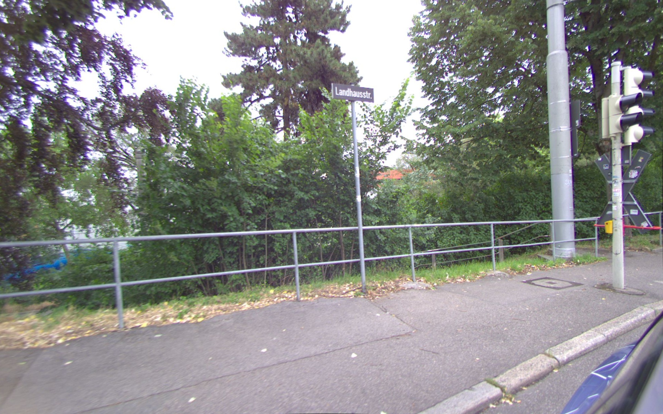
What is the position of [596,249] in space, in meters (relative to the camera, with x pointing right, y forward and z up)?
(7.11, 9.05, -1.19)

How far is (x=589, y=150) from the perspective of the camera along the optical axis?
1259cm

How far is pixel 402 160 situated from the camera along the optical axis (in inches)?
1818

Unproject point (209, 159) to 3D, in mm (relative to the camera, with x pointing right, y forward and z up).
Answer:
(-2104, 6114, 744)

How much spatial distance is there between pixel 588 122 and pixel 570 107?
159 inches

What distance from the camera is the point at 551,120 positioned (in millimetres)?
7926

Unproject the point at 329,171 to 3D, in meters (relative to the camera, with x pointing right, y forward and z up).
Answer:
(0.05, 6.44, 0.57)

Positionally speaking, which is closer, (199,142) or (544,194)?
(199,142)

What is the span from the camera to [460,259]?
37.2ft

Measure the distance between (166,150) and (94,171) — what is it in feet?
12.4

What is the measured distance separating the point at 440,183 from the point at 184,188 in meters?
7.99

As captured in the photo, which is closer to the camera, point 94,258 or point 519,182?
point 94,258

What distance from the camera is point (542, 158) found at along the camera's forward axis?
13217 millimetres

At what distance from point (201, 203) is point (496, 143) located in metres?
9.76

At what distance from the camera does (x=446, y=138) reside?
37.2 ft

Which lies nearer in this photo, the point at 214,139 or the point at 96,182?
the point at 214,139

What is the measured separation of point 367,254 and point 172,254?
3502 mm

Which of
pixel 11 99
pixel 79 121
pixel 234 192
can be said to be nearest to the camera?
pixel 234 192

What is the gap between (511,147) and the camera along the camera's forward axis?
11.3 meters

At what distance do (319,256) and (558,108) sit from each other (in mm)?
6267

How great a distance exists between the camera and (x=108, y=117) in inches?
372

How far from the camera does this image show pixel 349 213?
6319 millimetres

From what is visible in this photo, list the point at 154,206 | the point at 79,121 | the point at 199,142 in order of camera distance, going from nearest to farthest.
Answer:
the point at 154,206, the point at 199,142, the point at 79,121
